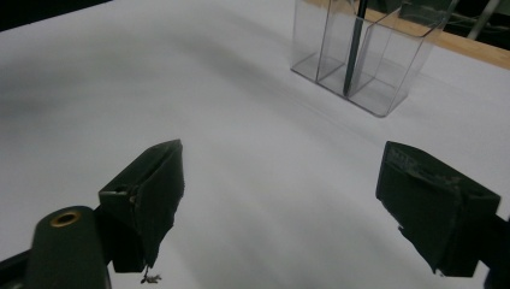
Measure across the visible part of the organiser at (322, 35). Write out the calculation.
True size ≈ 13.3 cm
Edge pixels: (292, 58), (426, 58)
Size in pixels = 426 - 292 = 134 px
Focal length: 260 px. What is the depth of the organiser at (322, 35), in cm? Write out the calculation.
Depth = focal length × true size / size in pixels = 260 × 13.3 / 134 = 25.8 cm
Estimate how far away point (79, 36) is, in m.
0.395
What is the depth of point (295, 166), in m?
0.227
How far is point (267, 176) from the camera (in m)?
0.221
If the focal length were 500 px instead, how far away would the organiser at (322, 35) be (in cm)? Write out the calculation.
Depth = focal length × true size / size in pixels = 500 × 13.3 / 134 = 49.6 cm
